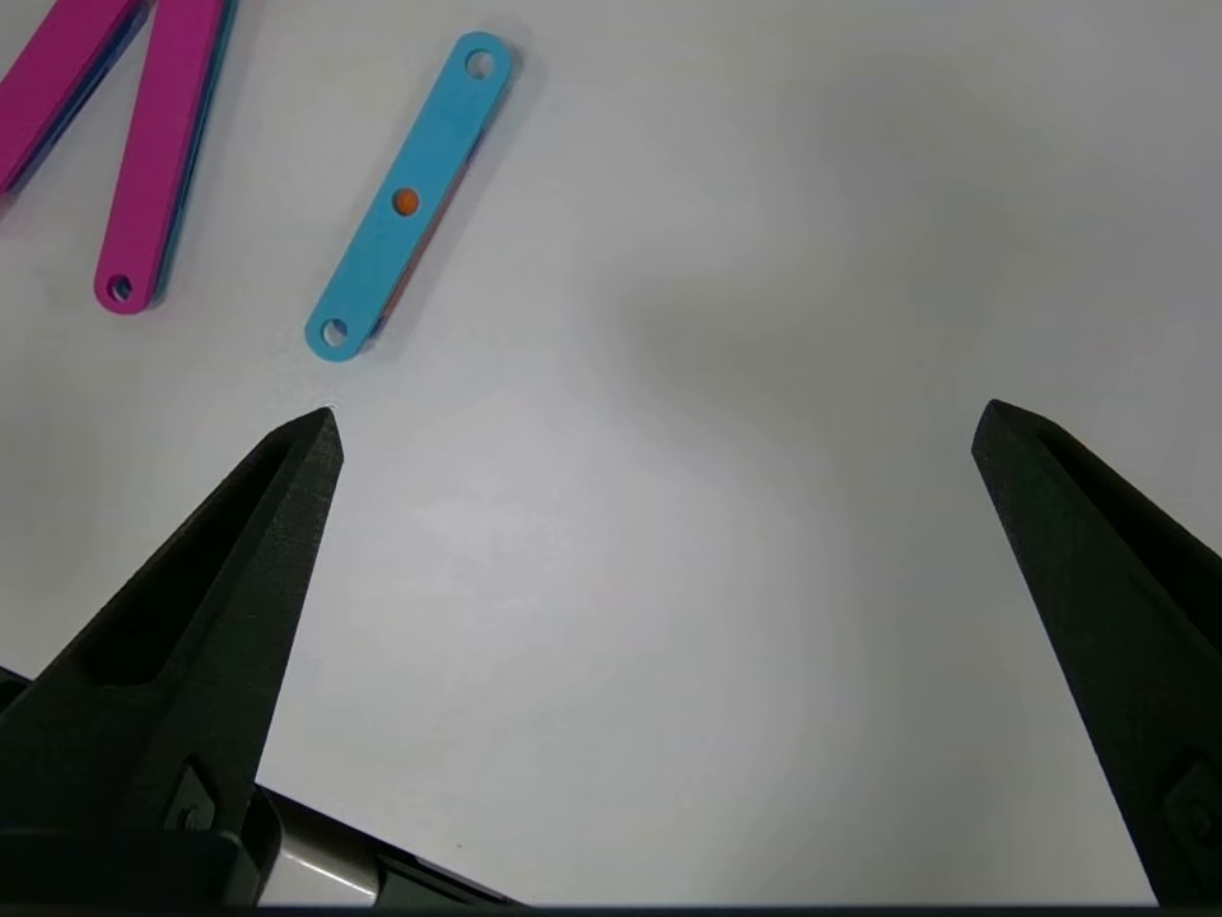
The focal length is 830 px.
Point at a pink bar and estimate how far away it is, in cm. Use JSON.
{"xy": [24, 125], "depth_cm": 28.2}
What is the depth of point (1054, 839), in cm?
29.8
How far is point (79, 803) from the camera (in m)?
0.067
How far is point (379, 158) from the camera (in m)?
0.287
